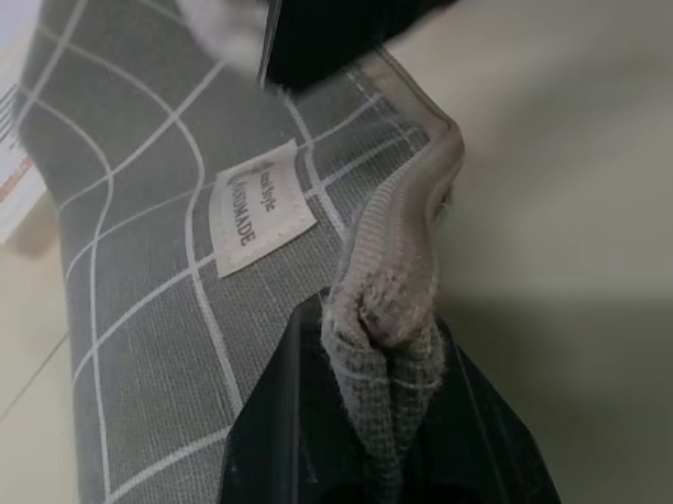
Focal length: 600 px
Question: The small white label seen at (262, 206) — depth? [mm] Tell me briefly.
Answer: 126 millimeters or so.

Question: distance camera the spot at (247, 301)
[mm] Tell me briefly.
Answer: Estimated at 114 millimeters.

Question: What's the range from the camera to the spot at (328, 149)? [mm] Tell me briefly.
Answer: Its depth is about 126 millimeters.

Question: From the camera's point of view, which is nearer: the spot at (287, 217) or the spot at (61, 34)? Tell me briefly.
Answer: The spot at (287, 217), by the look of it.

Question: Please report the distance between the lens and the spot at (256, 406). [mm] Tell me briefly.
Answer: I'd estimate 66 millimeters.

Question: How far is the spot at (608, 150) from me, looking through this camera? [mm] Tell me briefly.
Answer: Approximately 128 millimeters.

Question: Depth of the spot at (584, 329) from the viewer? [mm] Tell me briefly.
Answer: It's roughly 104 millimeters from the lens.

